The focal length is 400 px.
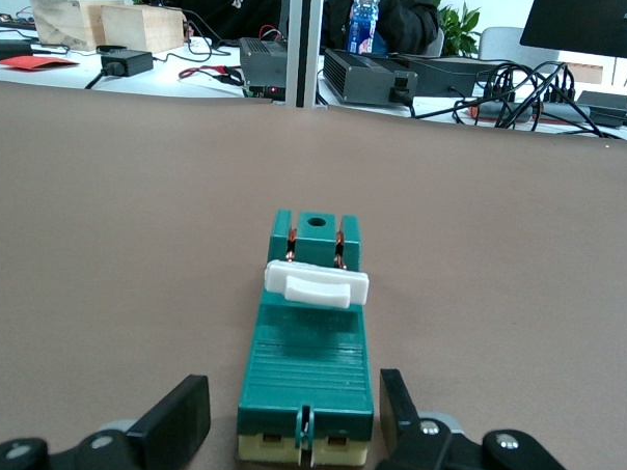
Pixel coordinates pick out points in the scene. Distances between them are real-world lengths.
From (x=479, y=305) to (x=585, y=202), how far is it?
220 mm

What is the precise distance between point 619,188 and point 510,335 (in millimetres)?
305

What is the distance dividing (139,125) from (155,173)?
144 mm

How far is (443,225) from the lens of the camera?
0.296 m

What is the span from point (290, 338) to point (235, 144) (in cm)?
30.5

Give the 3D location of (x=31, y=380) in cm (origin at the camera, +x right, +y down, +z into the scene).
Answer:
(-10.9, 5.6, 15.6)

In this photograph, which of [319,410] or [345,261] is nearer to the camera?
[319,410]

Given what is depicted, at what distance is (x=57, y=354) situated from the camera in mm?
167

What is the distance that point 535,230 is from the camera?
0.301 m

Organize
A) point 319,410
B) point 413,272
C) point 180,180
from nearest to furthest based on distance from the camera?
point 319,410, point 413,272, point 180,180

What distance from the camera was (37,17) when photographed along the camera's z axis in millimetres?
870

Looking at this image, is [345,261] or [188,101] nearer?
[345,261]

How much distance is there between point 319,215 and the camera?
7.62 inches

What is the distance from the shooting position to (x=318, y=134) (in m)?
0.466

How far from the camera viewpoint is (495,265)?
0.834 feet

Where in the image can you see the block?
[307, 343]

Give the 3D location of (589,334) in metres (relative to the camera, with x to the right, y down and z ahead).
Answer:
(0.142, 0.051, 0.203)

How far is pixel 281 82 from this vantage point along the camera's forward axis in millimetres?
624
